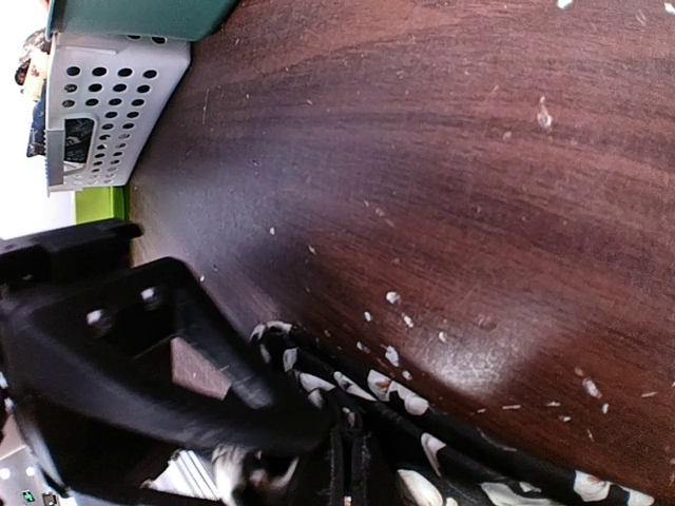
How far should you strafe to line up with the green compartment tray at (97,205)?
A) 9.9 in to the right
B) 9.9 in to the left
B
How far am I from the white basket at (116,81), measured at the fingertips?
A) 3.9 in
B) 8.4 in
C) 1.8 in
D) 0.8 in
B
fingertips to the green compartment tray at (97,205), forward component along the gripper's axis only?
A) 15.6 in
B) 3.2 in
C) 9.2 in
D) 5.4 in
C
